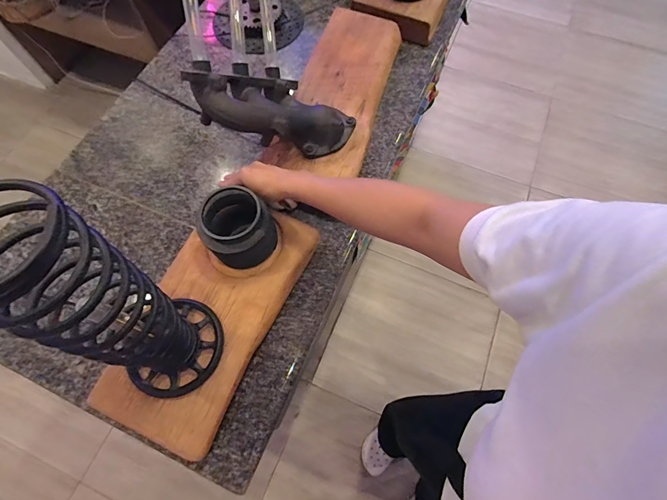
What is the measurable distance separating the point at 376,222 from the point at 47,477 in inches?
63.12

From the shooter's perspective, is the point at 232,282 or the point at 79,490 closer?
the point at 232,282

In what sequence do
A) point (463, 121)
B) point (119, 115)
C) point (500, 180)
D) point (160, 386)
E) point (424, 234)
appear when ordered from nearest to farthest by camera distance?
point (424, 234) < point (160, 386) < point (119, 115) < point (500, 180) < point (463, 121)

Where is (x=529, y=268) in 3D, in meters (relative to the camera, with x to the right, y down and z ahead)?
(0.145, 0.014, 0.261)

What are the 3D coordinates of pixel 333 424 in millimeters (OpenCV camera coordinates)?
(-1, 654, 1325)

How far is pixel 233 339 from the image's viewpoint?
0.513 m

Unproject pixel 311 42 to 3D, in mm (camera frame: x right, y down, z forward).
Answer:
(-54, -505, 861)

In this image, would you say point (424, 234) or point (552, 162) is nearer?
point (424, 234)

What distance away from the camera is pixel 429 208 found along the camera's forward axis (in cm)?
40.6

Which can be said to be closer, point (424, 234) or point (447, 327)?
point (424, 234)

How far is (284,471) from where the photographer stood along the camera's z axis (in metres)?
1.278

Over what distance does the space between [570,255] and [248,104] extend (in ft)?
1.576

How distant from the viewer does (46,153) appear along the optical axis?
1.841 meters

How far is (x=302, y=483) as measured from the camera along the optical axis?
1.275 meters

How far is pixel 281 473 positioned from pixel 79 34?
1956mm

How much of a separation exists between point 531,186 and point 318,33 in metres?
1.378

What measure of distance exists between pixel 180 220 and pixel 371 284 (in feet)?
3.364

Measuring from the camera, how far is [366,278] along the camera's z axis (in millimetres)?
1551

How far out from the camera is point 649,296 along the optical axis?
0.582 ft

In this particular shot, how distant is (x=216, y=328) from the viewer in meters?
0.517

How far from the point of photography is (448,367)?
142.0 centimetres

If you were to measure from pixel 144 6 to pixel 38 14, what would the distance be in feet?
2.363

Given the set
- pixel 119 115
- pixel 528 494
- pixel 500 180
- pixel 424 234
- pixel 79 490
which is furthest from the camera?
pixel 500 180
